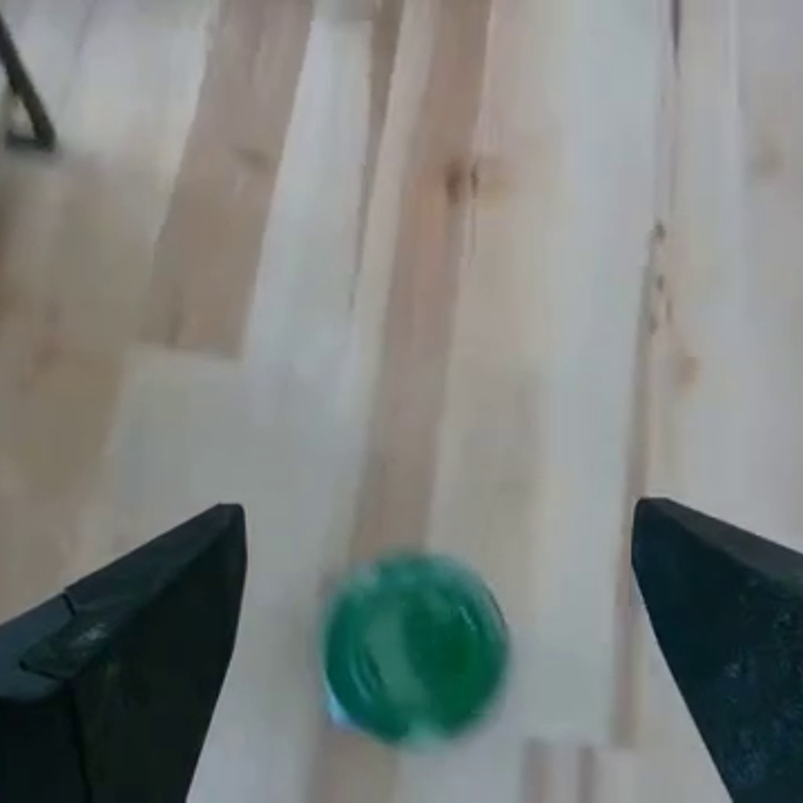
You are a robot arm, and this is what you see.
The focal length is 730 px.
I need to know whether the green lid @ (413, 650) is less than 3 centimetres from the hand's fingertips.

no

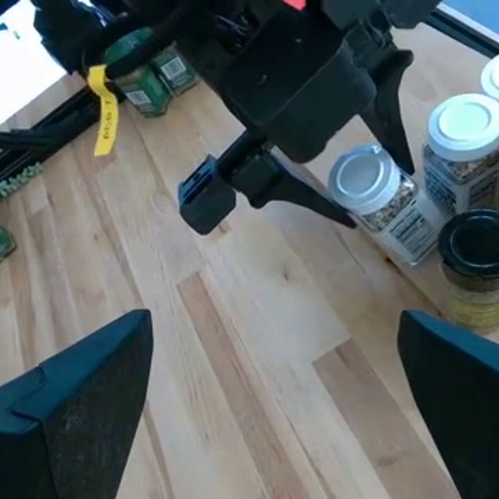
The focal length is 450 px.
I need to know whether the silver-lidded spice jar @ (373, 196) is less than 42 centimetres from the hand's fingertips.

yes

